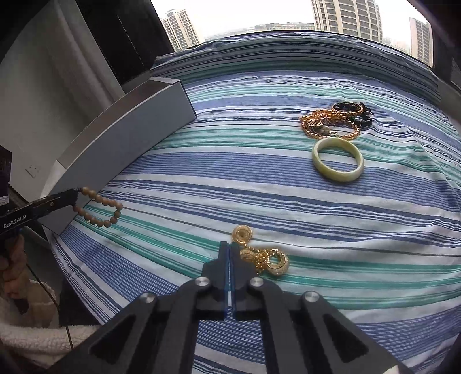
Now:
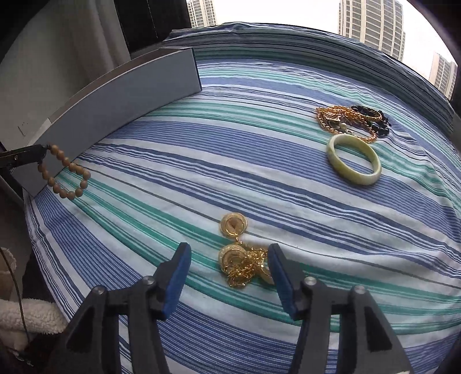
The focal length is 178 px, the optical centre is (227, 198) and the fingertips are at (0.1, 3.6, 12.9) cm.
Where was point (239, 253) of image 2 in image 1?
[249, 255]
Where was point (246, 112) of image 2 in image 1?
[239, 133]
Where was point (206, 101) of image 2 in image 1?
[203, 128]
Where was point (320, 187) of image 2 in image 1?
[309, 192]
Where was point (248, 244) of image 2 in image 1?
[255, 248]
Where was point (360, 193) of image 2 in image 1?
[345, 189]
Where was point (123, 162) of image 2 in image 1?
[142, 196]
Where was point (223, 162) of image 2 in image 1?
[227, 185]
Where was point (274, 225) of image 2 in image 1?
[274, 229]
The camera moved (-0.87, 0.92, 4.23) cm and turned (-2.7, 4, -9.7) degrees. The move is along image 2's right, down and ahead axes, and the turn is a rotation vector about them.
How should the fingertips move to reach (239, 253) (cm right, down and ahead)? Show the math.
Same point in image 1: (249, 255)
Lens distortion: small
Without the rotation = (249, 255) rotated by (2.7, -4, 9.7) degrees = (227, 247)
Shift in x = 227 − 239 = -12 px
Pixels from centre = 227 − 227 = 0 px
Depth = (focal length × move right − pixels from centre × move ahead) ÷ shift = (178 × (-0.87) − 0 × 4.23) ÷ (-12) = (-154.86 − 0) ÷ (-12) = -154.86 ÷ (-12) = 12.9 cm
Right of the camera = (x − centre x) × depth ÷ focal length = (239 − 227) × 12.9 ÷ 178 = 0.9 cm
Down from the camera = (y − centre y) × depth ÷ focal length = (253 − 198) × 12.9 ÷ 178 = 4.0 cm
Offset = (right, down, depth) − fingertips = (0.9, 4.0, 12.9) − (0.1, 3.6, 12.9) = (0.8, 0.4, 0.0) cm
Between the fingers? yes
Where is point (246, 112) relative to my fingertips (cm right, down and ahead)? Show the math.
Same point in image 1: (239, 133)
Lens distortion: too large to triangulate
Estimated depth ≈ 24.5 cm
Right of the camera ≈ 2.8 cm
Down from the camera ≈ -13.1 cm
Offset = (right, down, depth) − fingertips = (2.8, -13.1, 24.5) − (0.1, 3.6, 12.9) = (2.7, -16.7, 11.6) cm
Between the fingers? no
